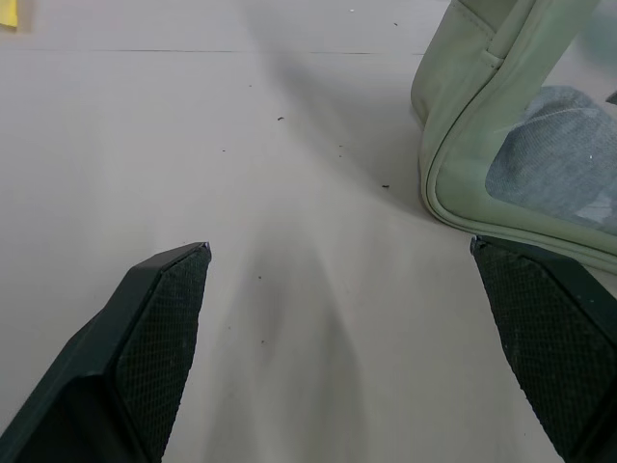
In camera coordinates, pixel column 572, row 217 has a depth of 18.4 cm.
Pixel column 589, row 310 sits 6.3 cm from the camera.
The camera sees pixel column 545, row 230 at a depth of 18.3 cm.
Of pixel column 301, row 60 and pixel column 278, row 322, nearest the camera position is pixel column 278, row 322.
